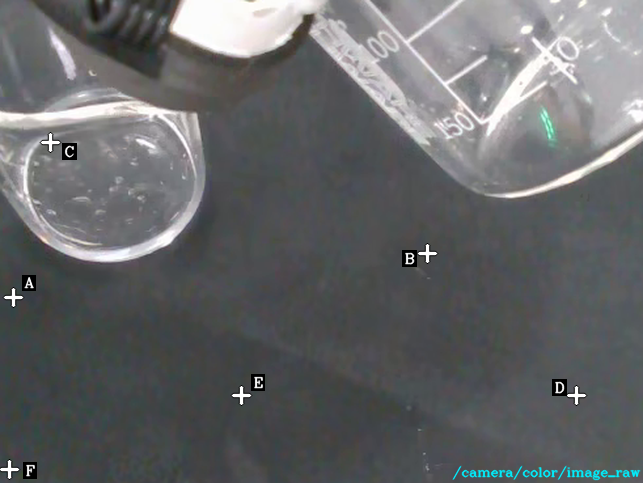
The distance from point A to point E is 8.2 cm.
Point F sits 25.3 cm from the camera.
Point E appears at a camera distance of 26.6 cm.
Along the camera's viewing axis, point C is 28.8 cm out.
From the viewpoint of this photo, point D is 27.5 cm away.
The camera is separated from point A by 27.2 cm.
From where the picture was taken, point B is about 29.0 cm away.
